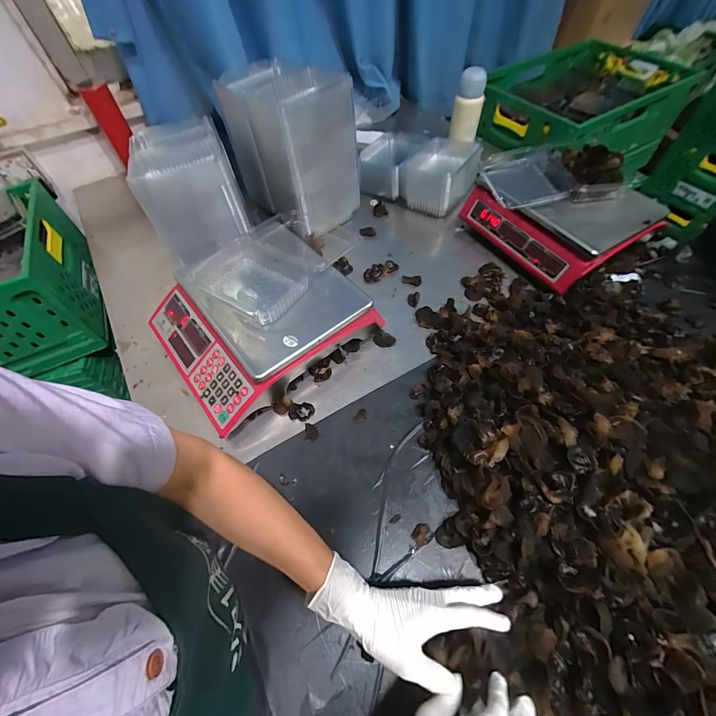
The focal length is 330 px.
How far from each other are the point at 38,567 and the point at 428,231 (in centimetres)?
82.0

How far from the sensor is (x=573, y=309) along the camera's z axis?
1.970 feet

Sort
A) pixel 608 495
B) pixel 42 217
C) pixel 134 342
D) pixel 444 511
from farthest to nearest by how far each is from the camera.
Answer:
1. pixel 42 217
2. pixel 134 342
3. pixel 444 511
4. pixel 608 495

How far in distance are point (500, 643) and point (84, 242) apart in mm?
1159

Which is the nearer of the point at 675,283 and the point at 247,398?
the point at 247,398

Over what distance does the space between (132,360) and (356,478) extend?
454mm

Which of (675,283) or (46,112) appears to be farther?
(46,112)

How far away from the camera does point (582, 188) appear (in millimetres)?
610

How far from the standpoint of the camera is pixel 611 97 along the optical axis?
1.07 metres

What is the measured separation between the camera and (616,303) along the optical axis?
61.5cm

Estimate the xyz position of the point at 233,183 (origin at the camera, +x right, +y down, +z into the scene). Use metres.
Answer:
(-0.233, -0.326, 0.609)

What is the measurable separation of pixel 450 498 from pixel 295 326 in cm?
33.6

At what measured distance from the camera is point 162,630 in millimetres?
190

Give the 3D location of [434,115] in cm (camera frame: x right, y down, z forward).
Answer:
(27.4, -87.3, 117.0)

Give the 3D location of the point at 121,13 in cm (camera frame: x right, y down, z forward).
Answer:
(-50.8, -74.0, 69.9)

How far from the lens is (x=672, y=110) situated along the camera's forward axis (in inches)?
39.60

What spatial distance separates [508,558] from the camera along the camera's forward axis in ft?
1.29

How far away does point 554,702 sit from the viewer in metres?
0.32

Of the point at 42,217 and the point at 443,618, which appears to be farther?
the point at 42,217

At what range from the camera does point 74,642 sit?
0.16 metres

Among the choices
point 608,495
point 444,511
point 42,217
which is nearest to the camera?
point 608,495

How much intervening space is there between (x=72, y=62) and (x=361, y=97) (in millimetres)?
783

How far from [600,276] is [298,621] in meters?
0.77
